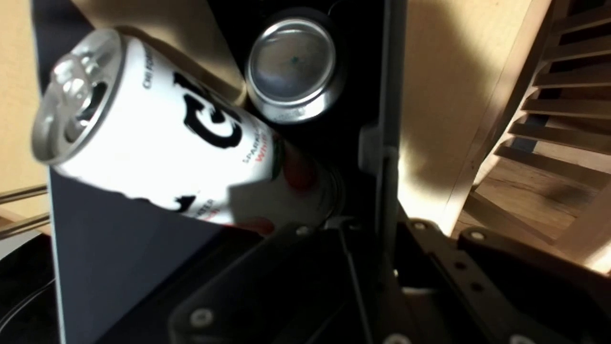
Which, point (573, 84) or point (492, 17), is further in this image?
point (573, 84)

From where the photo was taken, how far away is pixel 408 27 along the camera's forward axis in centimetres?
44.9

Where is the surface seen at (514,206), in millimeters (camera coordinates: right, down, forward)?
(714, 117, 1214)

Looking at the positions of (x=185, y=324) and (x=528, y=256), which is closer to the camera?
(x=185, y=324)

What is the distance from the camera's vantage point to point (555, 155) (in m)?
0.52

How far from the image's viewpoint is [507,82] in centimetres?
44.3

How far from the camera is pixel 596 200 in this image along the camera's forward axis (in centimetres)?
40.2

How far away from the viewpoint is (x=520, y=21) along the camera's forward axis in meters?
0.43

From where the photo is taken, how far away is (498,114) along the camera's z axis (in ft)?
1.48

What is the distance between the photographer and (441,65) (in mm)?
449

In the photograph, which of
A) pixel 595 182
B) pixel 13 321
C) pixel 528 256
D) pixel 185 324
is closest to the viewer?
pixel 185 324

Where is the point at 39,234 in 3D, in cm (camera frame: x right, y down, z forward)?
(-48.0, 11.0, 62.7)

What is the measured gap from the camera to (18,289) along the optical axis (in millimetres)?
554

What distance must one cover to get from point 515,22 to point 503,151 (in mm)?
269

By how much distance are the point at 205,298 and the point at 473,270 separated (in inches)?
2.84

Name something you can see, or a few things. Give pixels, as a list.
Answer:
- can seen end-on [292,62]
- white can [172,134]

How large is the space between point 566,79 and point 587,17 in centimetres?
9.6

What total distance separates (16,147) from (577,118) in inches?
34.03
